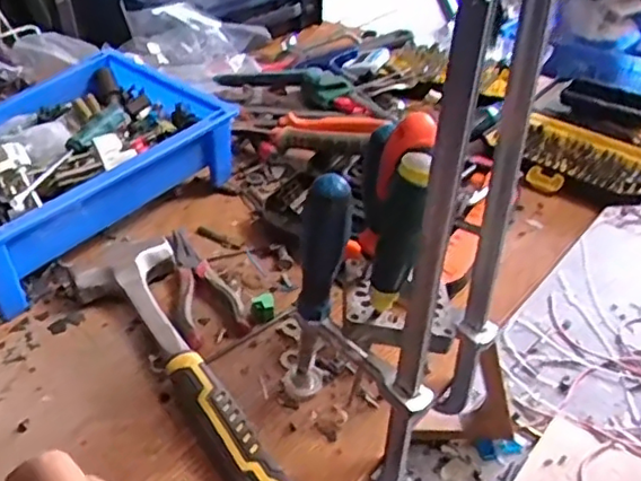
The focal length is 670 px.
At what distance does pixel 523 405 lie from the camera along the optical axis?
1.320 meters

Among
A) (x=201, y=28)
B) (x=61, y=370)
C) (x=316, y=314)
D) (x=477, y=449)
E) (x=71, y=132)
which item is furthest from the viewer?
(x=477, y=449)

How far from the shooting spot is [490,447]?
1.227 m

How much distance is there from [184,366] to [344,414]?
0.126 m

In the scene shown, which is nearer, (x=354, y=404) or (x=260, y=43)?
(x=354, y=404)

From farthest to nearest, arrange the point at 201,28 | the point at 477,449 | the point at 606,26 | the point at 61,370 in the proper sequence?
the point at 606,26 > the point at 477,449 > the point at 201,28 > the point at 61,370

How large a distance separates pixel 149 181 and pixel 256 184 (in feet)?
0.406

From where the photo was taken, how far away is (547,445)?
1.216 meters

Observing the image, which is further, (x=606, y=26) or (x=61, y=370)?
(x=606, y=26)

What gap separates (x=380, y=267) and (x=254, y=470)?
0.156 m

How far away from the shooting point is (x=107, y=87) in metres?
0.738

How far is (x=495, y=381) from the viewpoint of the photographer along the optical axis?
1.213m

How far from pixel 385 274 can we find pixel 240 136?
39.0cm

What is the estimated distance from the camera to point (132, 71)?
29.41 inches

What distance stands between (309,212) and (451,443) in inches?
36.00

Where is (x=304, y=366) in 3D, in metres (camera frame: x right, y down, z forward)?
(-0.013, 0.095, 0.506)

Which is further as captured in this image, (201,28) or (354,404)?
(201,28)

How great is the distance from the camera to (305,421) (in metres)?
0.496

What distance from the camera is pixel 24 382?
51.8 centimetres

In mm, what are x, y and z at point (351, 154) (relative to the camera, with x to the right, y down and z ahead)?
(33, -94, 736)

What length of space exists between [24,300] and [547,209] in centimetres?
50.3

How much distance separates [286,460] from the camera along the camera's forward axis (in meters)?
0.468

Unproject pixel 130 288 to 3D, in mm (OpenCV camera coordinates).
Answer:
(-165, 42, 575)
